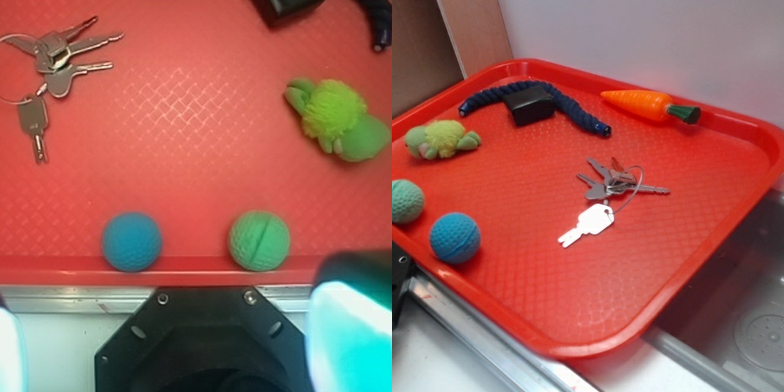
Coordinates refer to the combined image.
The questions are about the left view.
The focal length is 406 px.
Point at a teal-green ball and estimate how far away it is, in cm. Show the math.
Position in the image: (260, 241)
Opposite edges: (228, 241), (289, 241)
Span in pixels = 289 - 228 = 61 px
Actual span: about 3.9 cm
Distance from the camera = focal length * actual span / span in pixels = 406 * 3.9 / 61 = 26.0 cm
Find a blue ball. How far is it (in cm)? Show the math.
Position in the image: (131, 241)
Opposite edges: (131, 212), (131, 271)
Span in pixels = 271 - 212 = 59 px
Actual span: about 3.8 cm
Distance from the camera = focal length * actual span / span in pixels = 406 * 3.8 / 59 = 26.1 cm
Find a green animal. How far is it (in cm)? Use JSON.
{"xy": [338, 118], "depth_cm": 27.0}
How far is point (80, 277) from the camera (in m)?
0.278
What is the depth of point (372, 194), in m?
0.296
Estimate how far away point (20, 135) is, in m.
0.298
